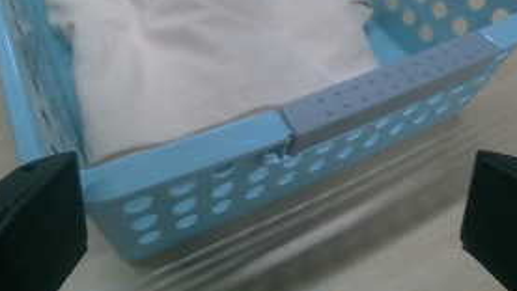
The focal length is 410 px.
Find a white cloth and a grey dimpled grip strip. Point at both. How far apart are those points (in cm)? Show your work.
White cloth: pixel (208, 23), depth ≈ 21.5 cm
Grey dimpled grip strip: pixel (364, 97), depth ≈ 11.7 cm
Offset in the image plane ≈ 7.1 cm
Depth offset = 21.5 - 11.7 = 9.8 cm
Straight-line distance = √(offset in the image plane² + depth offset²) = √(7.1² + 9.8²) = 12.1 cm
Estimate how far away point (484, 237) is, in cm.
8.7
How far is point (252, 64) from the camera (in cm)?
19.8
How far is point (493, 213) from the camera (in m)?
0.084
